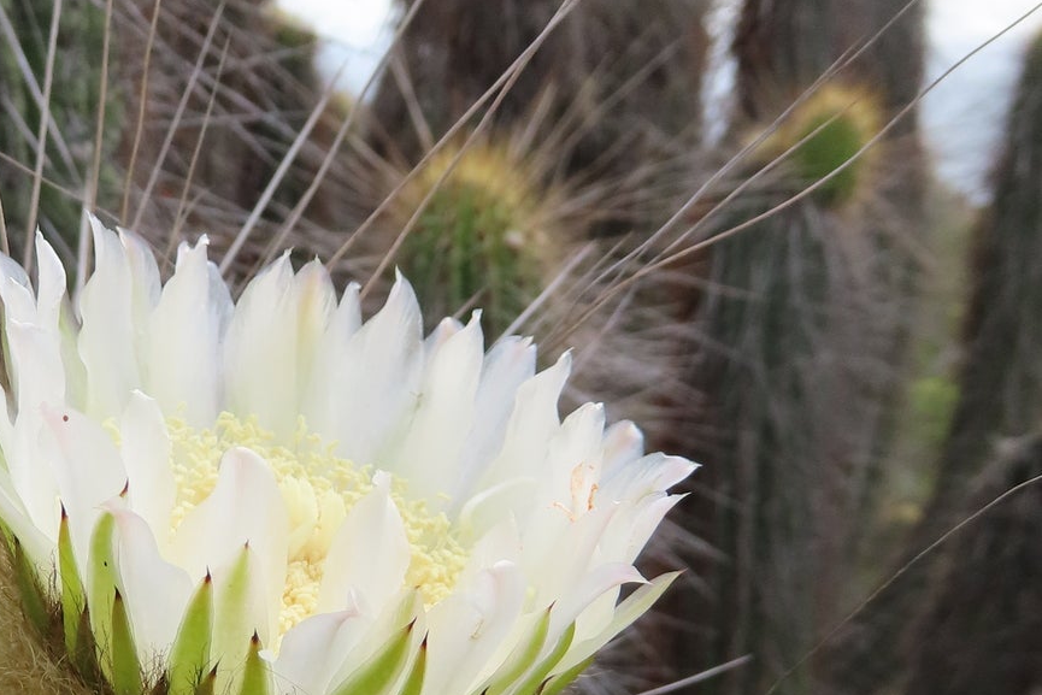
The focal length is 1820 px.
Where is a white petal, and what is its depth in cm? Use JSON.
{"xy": [380, 377], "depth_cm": 25.3}
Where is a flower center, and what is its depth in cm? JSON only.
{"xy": [313, 506], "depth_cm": 22.2}
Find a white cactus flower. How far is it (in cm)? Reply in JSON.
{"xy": [293, 506], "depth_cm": 22.1}
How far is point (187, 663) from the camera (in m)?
0.198
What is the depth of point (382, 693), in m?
0.197
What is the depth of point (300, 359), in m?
0.253
